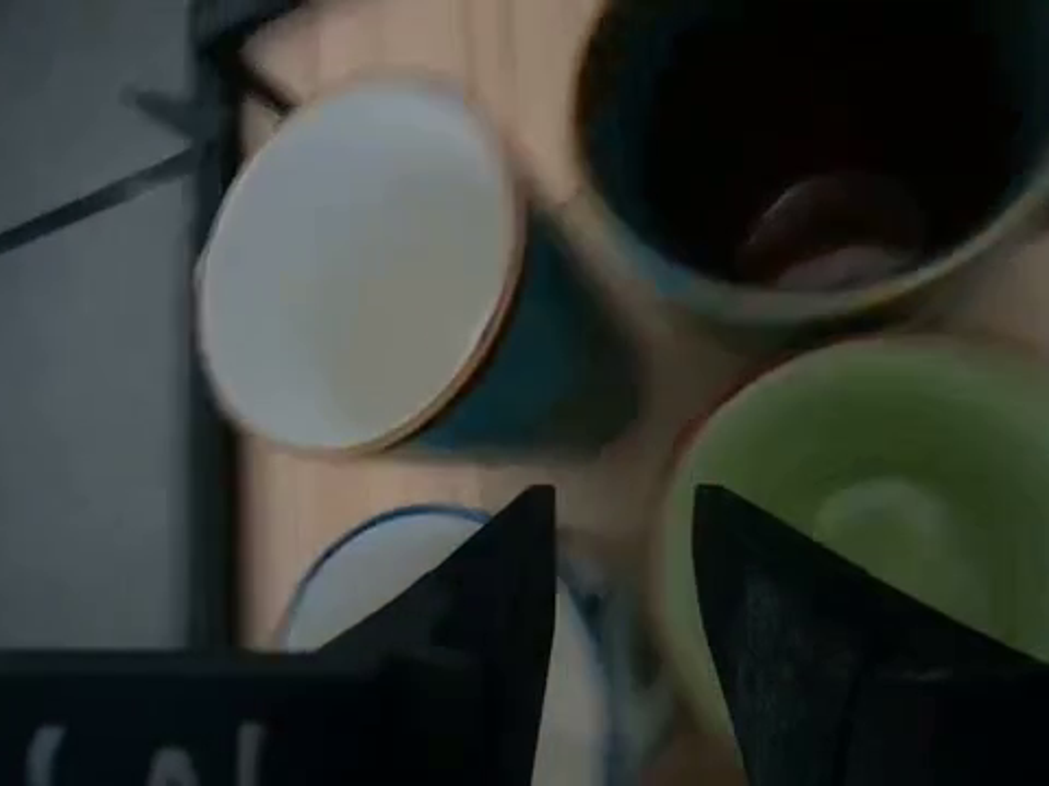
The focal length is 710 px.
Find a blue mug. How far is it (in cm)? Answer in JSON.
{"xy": [409, 330], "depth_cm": 14.6}
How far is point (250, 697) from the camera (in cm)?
3.4
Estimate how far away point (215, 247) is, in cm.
17.3
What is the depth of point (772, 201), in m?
0.245
